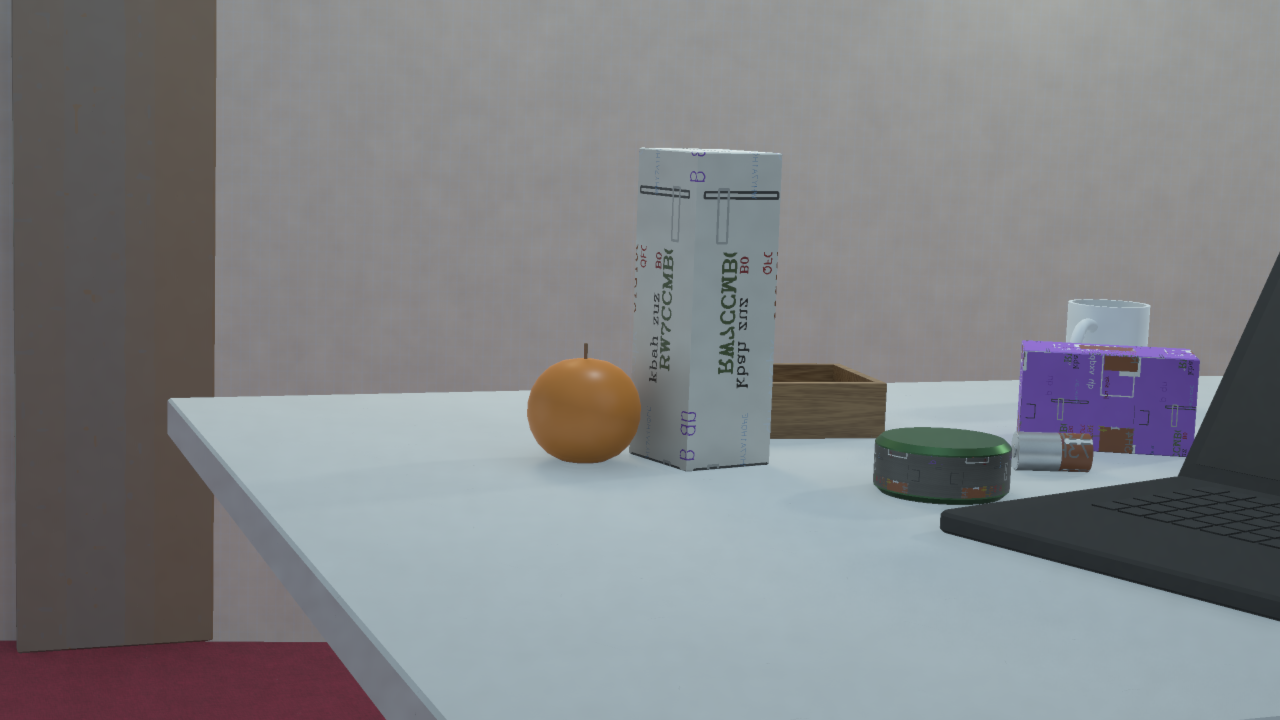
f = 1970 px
Range to the box near (1111, 395)?
about 1.40 meters
Estimate the camera's range to the battery near (1052, 451).
about 1.31 meters
I'm wondering how far the can near (942, 465) is from the battery near (1052, 451).
about 0.15 meters
For this image, determine the depth of the point at (812, 419).
about 1.42 meters
So how far is the box near (1111, 395) from the point at (911, 458)?
about 0.26 meters
What's the spatial distance between the point at (273, 244) and the point at (845, 377)?
about 2.41 meters
